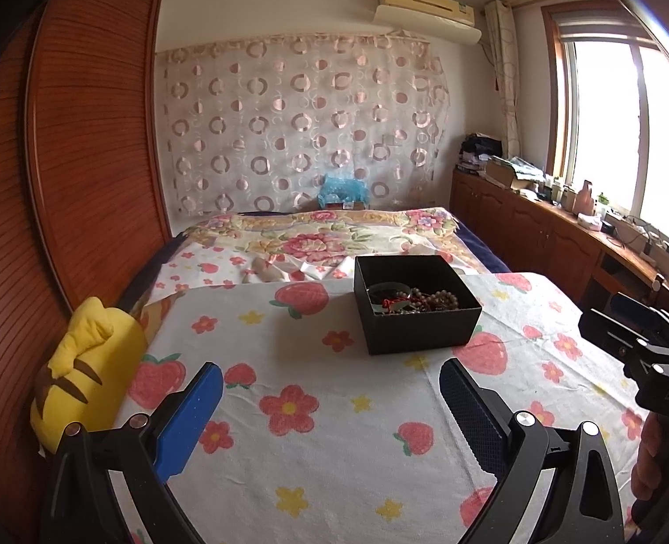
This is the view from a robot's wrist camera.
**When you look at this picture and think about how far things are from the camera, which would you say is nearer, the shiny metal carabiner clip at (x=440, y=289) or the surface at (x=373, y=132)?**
shiny metal carabiner clip not visible

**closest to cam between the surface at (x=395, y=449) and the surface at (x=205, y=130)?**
surface at (x=395, y=449)

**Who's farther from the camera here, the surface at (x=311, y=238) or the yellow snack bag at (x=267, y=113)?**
not in this picture

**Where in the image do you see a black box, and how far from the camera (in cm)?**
(x=416, y=305), 33.2 cm

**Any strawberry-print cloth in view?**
yes

